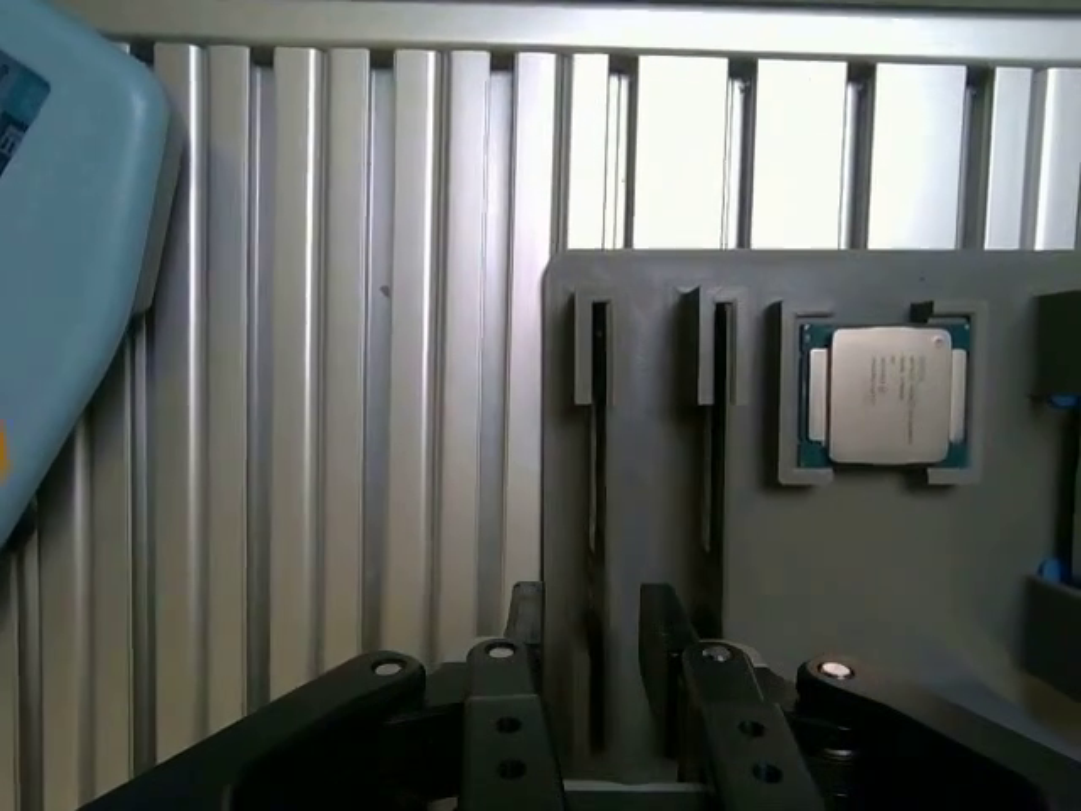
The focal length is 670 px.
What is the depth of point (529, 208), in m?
0.224
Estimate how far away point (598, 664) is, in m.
0.220
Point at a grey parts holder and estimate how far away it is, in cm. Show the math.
Position in the image: (899, 570)
Edge pixels: (544, 516), (1054, 516)
Span in pixels = 1054 - 544 = 510 px
Real span ≈ 16.9 cm
Depth = focal length * real span / span in pixels = 670 * 16.9 / 510 = 22.2 cm
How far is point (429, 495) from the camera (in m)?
0.229
